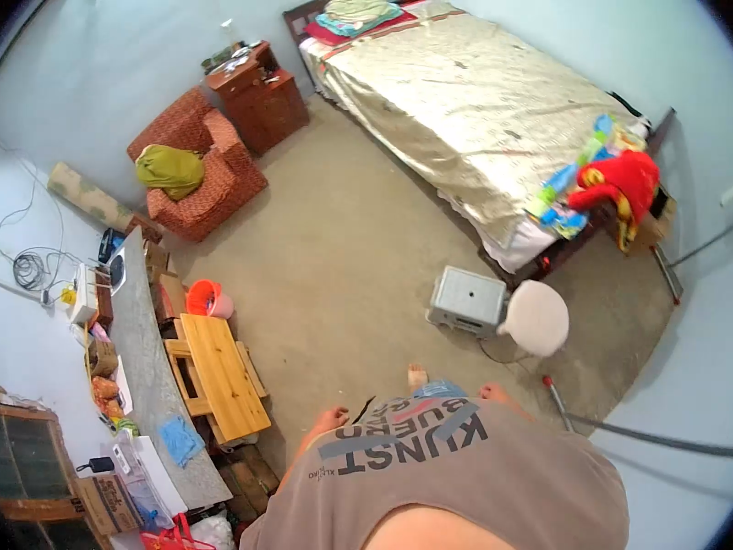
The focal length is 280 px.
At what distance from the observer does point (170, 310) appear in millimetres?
1273

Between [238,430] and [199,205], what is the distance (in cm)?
143.1

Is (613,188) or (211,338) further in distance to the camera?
(211,338)

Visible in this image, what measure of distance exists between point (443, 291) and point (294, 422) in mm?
1023

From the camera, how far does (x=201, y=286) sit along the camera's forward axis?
4.900 ft

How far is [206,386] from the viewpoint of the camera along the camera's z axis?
109.3 centimetres

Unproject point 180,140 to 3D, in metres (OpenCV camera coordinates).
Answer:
(-1.435, -1.042, 1.654)

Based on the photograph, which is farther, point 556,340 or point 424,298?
point 424,298

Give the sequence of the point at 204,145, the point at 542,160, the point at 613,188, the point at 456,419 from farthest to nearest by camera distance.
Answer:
the point at 204,145
the point at 542,160
the point at 613,188
the point at 456,419

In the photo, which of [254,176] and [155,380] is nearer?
[155,380]

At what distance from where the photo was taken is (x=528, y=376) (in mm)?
1302

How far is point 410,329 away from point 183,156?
1889 mm

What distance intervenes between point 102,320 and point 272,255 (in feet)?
3.939

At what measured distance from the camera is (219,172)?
1672 millimetres

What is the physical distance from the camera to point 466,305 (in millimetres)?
1192

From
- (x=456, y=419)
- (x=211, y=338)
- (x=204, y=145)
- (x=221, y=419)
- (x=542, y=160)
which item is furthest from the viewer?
(x=204, y=145)

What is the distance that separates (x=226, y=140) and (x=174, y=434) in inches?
65.71

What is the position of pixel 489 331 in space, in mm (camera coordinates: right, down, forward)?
(628, 289, 1334)

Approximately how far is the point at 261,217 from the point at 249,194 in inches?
7.70

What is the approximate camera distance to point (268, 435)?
4.394ft

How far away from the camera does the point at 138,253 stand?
3.972ft

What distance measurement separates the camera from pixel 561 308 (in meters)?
0.938

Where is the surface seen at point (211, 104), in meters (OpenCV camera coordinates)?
(-1.133, -1.253, 1.571)
